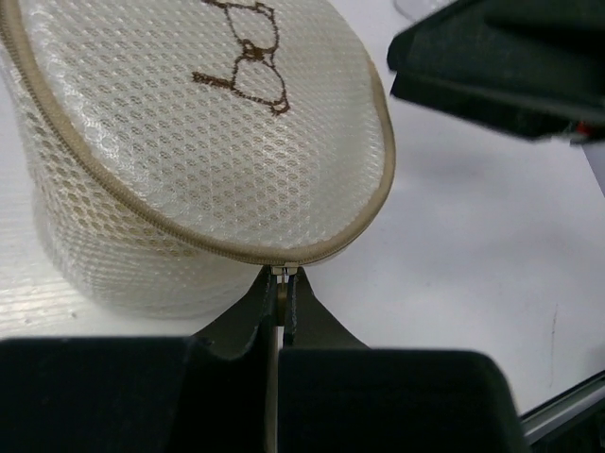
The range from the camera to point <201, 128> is 11.8 centimeters.
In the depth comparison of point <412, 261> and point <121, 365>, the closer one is point <121, 365>.
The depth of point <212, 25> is 13.3 centimeters.
